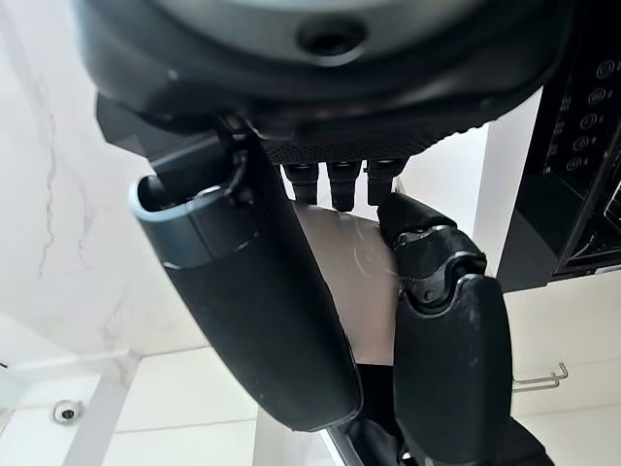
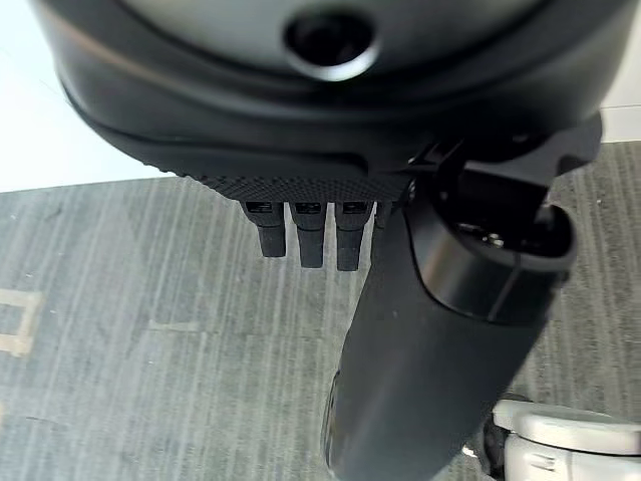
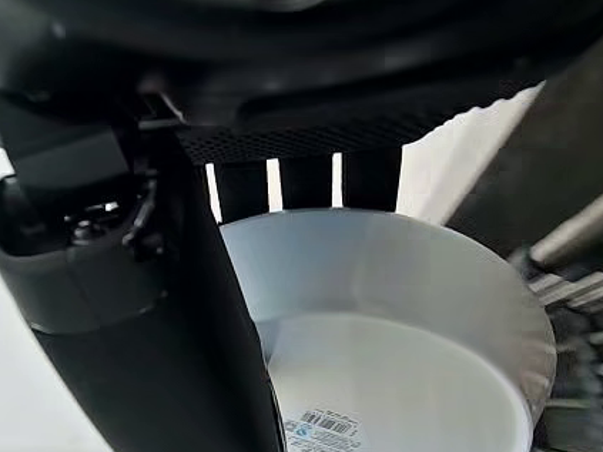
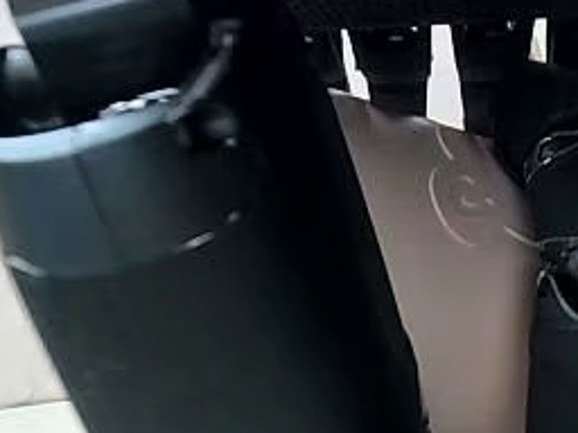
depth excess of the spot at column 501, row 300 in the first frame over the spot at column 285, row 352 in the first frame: 30 mm.
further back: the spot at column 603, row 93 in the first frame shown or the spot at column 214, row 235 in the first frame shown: The spot at column 603, row 93 in the first frame shown.
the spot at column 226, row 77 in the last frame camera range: 60 mm.
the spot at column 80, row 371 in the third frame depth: 56 mm.
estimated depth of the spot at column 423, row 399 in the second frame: 67 mm.
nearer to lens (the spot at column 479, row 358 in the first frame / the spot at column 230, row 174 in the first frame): The spot at column 230, row 174 in the first frame.
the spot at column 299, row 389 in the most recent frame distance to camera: 69 mm.
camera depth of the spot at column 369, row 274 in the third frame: 99 mm.
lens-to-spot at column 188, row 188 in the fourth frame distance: 61 mm.
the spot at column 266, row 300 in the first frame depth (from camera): 70 mm.
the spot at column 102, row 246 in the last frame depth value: 63 mm.
